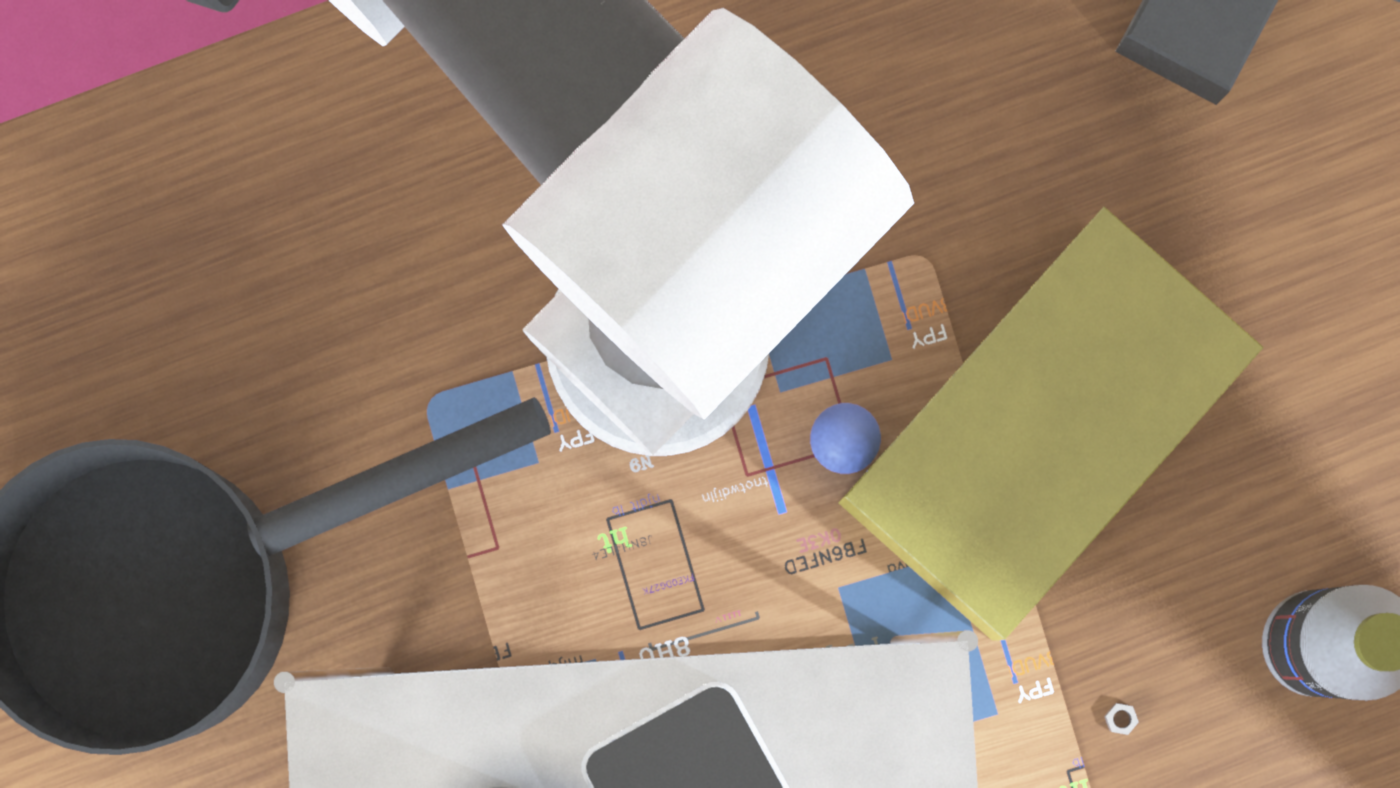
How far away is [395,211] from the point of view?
1.789 meters

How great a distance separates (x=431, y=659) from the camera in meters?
1.768

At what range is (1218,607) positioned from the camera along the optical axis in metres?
1.772

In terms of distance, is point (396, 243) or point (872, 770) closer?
point (872, 770)

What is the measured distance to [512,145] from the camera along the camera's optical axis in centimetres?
112.8

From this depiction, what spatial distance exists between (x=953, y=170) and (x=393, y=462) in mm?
372

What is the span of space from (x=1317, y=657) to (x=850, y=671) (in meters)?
0.407

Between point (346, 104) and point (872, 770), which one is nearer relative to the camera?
point (872, 770)

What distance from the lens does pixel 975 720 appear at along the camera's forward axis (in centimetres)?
176.4

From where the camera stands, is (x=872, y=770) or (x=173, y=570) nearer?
(x=872, y=770)

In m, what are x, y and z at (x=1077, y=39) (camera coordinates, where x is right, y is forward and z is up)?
(0.218, 1.798, 0.205)

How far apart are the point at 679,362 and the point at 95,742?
773mm

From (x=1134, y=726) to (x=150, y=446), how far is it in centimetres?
57.0

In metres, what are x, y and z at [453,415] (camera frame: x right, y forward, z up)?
(-0.141, 1.778, -0.012)

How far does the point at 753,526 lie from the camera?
5.817ft

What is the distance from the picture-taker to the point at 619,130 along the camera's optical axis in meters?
1.048

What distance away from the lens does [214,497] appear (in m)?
1.771
